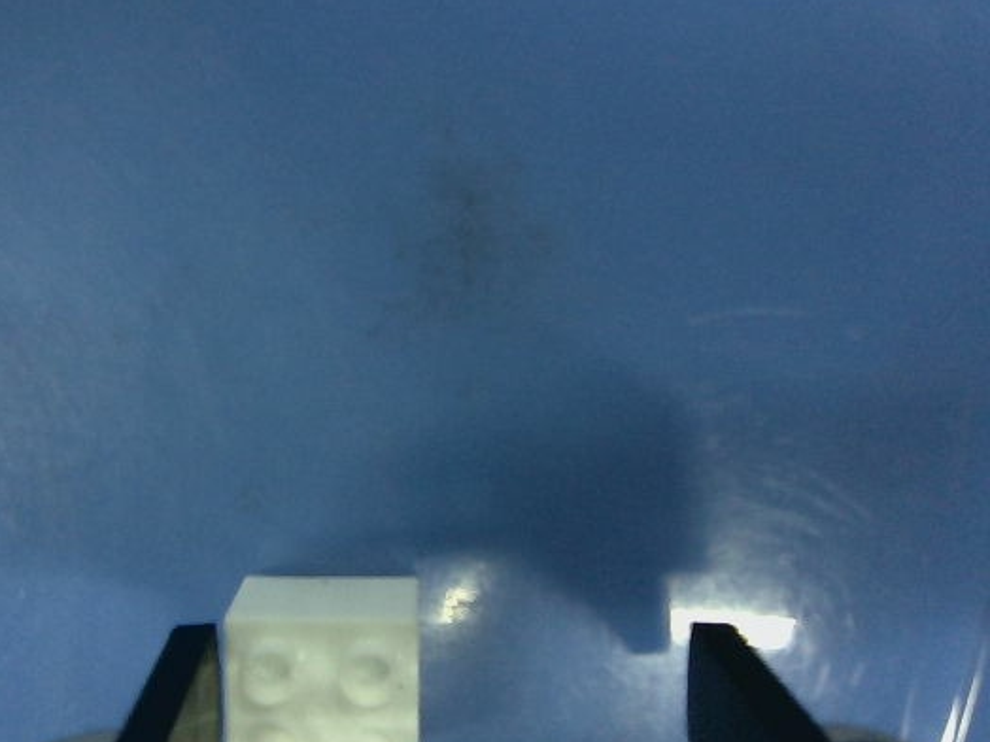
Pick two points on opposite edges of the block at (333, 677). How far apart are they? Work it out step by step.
Physical size: about 3.3 cm
Edge pixels: (223, 677), (418, 677)
Size in pixels = 418 - 223 = 195 px
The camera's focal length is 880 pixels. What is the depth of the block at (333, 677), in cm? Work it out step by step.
Distance = focal length * physical size / size in pixels = 880 * 3.3 / 195 = 14.9 cm
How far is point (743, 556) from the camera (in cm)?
16.6
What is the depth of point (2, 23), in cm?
16.1
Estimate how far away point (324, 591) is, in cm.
15.9
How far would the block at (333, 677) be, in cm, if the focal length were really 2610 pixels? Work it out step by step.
Distance = focal length * physical size / size in pixels = 2610 * 3.3 / 195 = 44.2 cm
